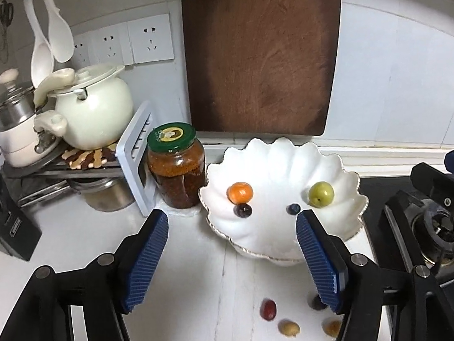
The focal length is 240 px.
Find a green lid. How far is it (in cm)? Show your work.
Location: (172, 138)
Endpoints: (147, 138), (195, 136)
Size in the image = sqrt((195 - 147)^2 + (138 - 136)^2) = 48 px
Physical size ≈ 8.1 cm
Depth = focal length * physical size / size in the image = 240 * 8.1 / 48 = 40.5 cm
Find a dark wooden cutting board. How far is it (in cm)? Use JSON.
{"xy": [260, 33], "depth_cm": 35.7}
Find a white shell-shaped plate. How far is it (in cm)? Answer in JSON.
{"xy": [273, 164], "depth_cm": 49.7}
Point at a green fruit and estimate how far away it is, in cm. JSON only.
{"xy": [321, 194], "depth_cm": 39.5}
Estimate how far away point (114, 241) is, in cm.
37.5
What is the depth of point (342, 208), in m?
0.390
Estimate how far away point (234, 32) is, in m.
0.359
